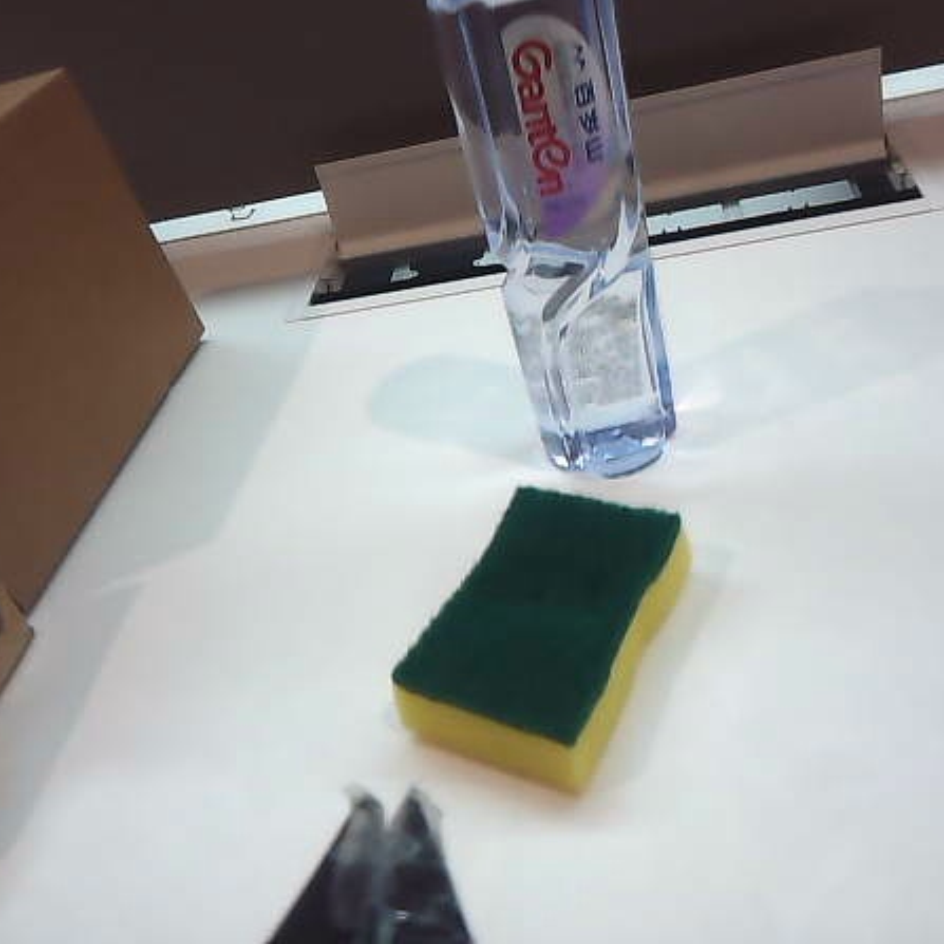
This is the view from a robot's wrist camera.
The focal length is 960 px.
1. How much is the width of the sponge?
about 2.7 inches
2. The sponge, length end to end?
about 4.2 inches
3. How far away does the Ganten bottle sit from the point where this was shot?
about 13.4 inches
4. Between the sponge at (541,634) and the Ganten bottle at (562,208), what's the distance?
about 5.9 inches
